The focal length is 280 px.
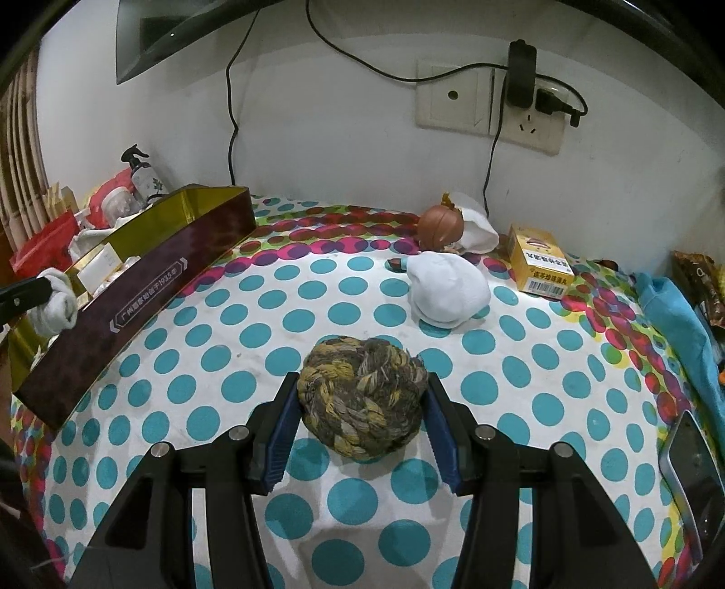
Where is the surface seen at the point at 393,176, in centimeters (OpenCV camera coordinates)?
(4.1, -16.7, 32.6)

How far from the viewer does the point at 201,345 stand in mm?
187

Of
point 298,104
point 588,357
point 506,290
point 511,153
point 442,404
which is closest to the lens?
point 442,404

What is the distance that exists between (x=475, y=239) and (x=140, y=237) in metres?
0.422

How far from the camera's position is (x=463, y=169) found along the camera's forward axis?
28.6 cm

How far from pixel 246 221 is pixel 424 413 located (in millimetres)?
294

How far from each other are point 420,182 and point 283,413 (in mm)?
317

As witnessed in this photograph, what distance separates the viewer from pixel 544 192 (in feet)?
0.853

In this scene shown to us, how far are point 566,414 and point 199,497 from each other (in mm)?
225

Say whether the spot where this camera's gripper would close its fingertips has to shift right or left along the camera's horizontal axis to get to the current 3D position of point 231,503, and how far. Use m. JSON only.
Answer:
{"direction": "left", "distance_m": 0.031}

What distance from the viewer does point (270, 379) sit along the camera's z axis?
6.59 inches

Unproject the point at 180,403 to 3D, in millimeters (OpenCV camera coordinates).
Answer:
(-121, 63, 150)

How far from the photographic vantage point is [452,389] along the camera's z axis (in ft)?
0.522

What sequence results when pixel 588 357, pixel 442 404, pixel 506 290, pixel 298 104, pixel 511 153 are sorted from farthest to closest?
pixel 298 104
pixel 511 153
pixel 506 290
pixel 588 357
pixel 442 404

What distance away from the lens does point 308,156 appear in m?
0.346

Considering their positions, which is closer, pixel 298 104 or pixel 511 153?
pixel 511 153

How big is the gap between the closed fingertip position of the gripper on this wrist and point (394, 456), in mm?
44

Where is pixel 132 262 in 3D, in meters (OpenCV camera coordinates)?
(-0.237, -0.047, 0.214)

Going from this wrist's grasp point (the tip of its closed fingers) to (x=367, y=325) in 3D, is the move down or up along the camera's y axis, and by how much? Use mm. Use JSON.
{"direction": "up", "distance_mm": 24}

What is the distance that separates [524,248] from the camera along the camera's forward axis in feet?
0.746

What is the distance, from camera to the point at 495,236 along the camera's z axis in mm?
249

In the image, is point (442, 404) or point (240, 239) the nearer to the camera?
point (442, 404)

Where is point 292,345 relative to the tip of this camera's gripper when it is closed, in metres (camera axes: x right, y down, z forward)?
(-0.049, -0.010, 0.060)

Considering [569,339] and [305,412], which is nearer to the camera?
[305,412]

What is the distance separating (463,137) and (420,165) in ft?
0.216

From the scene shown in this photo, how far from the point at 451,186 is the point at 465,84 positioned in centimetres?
13.2

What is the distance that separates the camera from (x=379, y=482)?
12.0cm
